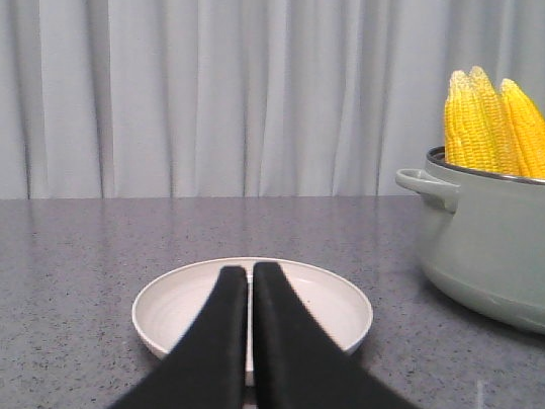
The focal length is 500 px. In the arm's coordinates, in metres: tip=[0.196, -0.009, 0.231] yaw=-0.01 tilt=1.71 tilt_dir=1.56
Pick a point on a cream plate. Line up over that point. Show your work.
Cream plate: at (168, 304)
Spot straight below the gripper: below the picture
Error right in the picture ≈ -0.061 m
Error up in the picture ≈ 0.294 m
Picture right, in the arm's axes = (cos(yaw), sin(yaw)) = (cos(-0.01), sin(-0.01)) = (1.000, -0.010)
Picture up, in the arm's axes = (-sin(yaw), cos(yaw)) = (0.010, 1.000)
Move = error right · picture right + error up · picture up = -0.061 · (1.000, -0.010) + 0.294 · (0.010, 1.000) = (-0.058, 0.295) m
Target = tip + move = (0.196, -0.009) + (-0.058, 0.295) = (0.138, 0.286) m
Length of the move = √((-0.058)² + 0.295²) = 0.301 m
Lined up before the move (within 0.02 m)? 0.301 ≥ 0.02, so no
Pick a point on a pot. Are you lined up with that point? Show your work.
Pot: at (500, 242)
Spot straight below the gripper: below the picture
Error right in the picture ≈ 0.210 m
Error up in the picture ≈ 0.266 m
Picture right, in the arm's axes = (cos(yaw), sin(yaw)) = (cos(-0.01), sin(-0.01)) = (1.000, -0.010)
Picture up, in the arm's axes = (-sin(yaw), cos(yaw)) = (0.010, 1.000)
Move = error right · picture right + error up · picture up = 0.210 · (1.000, -0.010) + 0.266 · (0.010, 1.000) = (0.213, 0.264) m
Target = tip + move = (0.196, -0.009) + (0.213, 0.264) = (0.409, 0.255) m
Length of the move = √(0.213² + 0.264²) = 0.339 m
Lined up (within 0.02 m)? 0.339 ≥ 0.02, so no
